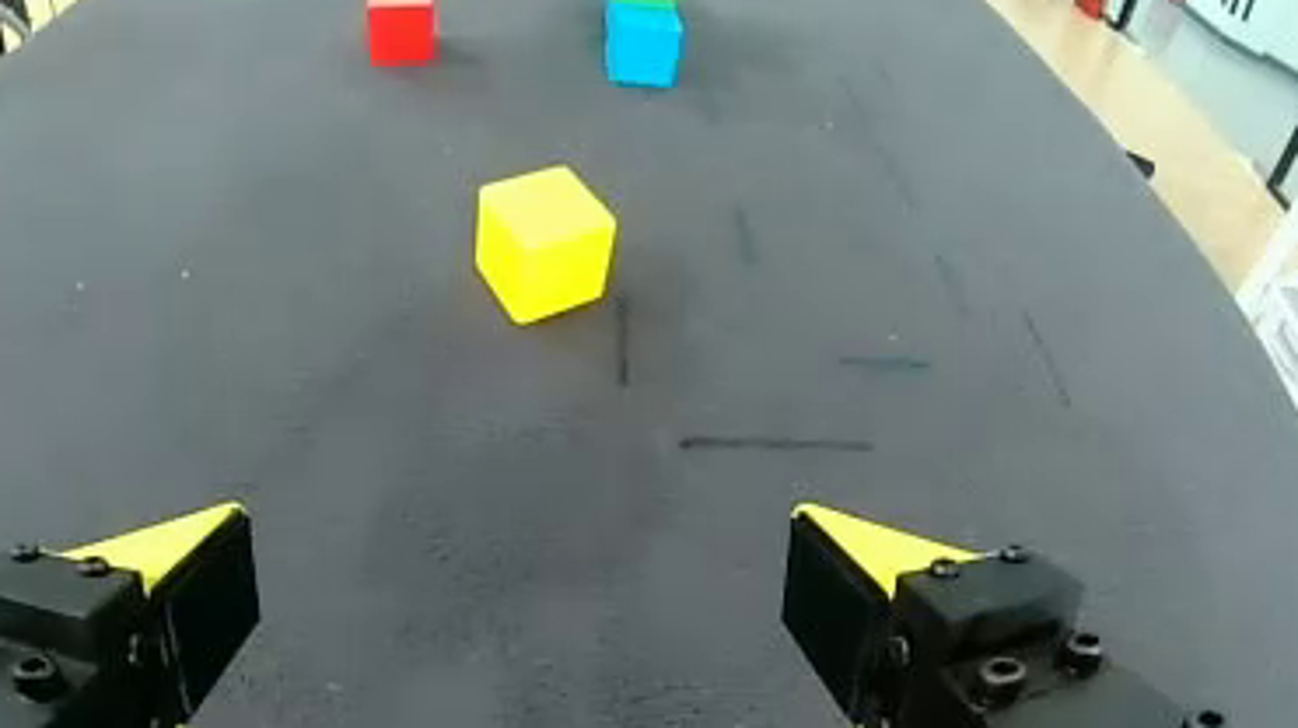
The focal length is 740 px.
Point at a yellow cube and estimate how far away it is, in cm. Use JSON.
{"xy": [544, 229], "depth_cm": 20.3}
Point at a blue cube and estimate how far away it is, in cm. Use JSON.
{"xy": [645, 36], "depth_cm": 32.1}
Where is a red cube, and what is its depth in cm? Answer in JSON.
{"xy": [404, 5], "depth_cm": 31.7}
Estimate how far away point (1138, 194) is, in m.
0.310
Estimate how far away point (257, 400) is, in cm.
18.6
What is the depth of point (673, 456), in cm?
18.4
